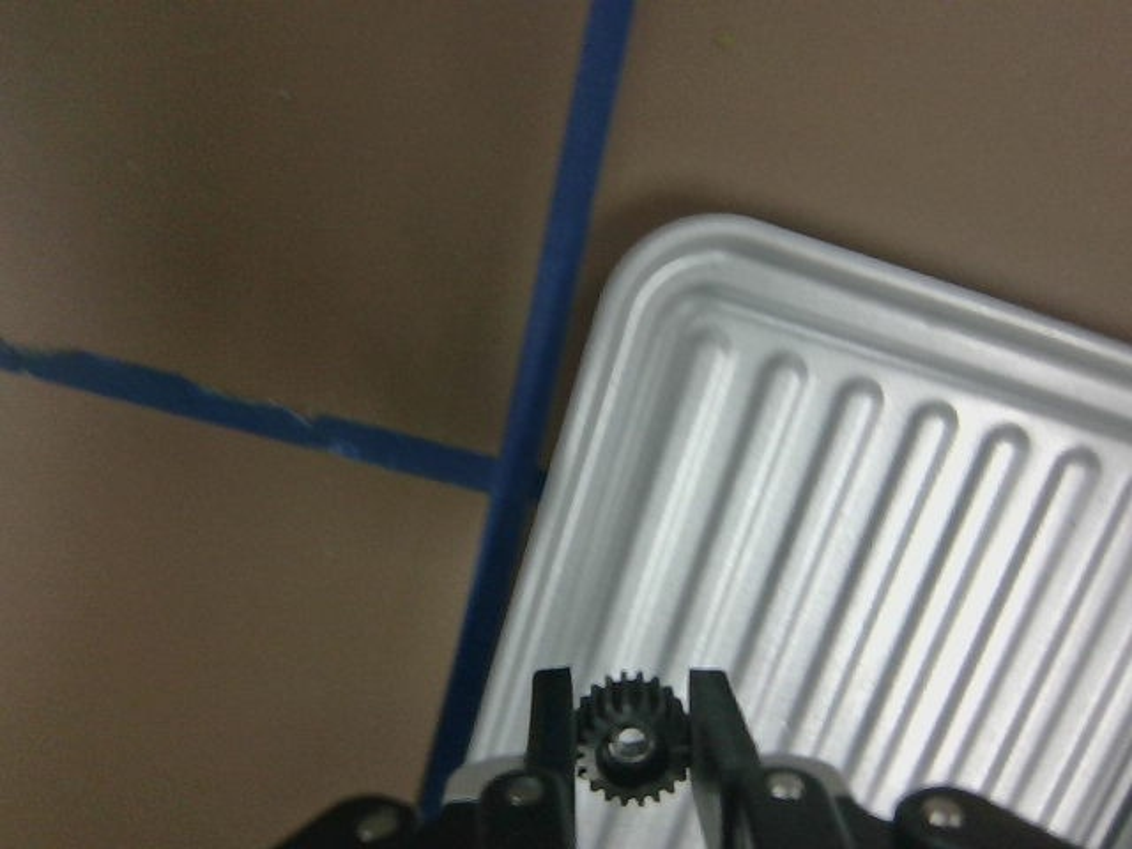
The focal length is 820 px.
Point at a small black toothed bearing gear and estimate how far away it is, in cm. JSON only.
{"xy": [630, 717], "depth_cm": 14.4}
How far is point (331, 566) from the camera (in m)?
0.23
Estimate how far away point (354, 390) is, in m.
0.22
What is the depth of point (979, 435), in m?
0.22
